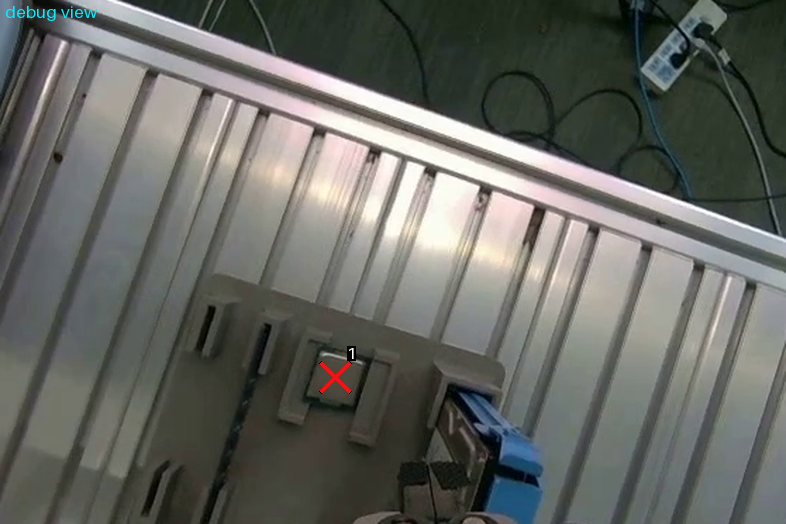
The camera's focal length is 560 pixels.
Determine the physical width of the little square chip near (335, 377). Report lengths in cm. 3.1
